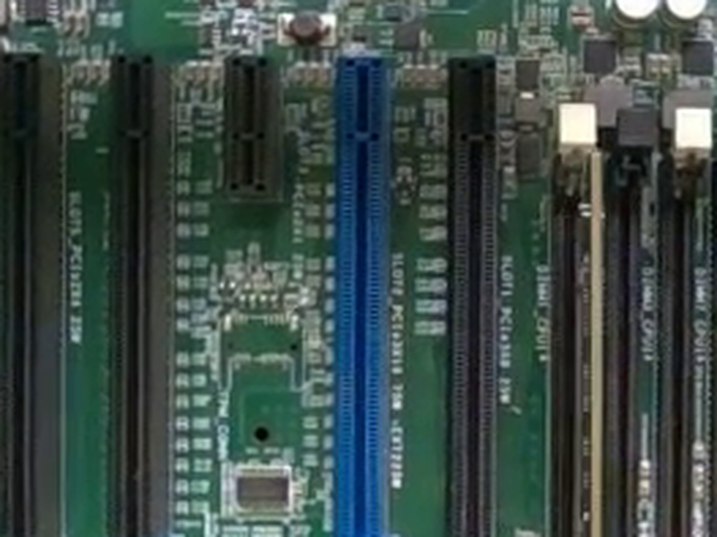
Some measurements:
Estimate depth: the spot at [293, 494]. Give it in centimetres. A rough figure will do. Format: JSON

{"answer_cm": 21}

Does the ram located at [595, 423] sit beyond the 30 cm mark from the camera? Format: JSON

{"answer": false}

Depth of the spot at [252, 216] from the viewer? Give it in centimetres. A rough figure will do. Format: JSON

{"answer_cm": 21}

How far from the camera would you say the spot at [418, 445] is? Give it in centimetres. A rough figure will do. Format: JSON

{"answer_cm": 21}

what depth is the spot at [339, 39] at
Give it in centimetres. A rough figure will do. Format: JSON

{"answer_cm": 21}

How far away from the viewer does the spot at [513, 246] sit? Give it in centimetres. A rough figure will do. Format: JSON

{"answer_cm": 20}

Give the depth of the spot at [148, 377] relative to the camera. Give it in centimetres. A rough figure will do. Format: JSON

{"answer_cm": 21}

